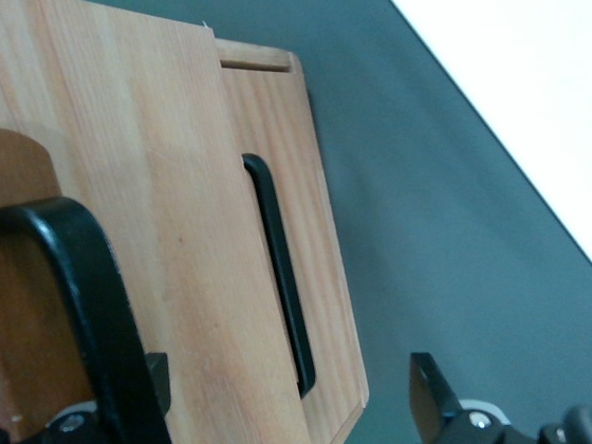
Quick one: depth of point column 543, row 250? 28.6 cm
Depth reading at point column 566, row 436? 8.5 cm
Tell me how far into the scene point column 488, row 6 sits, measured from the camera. 26.5 cm
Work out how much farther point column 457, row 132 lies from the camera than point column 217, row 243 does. 10.3 cm
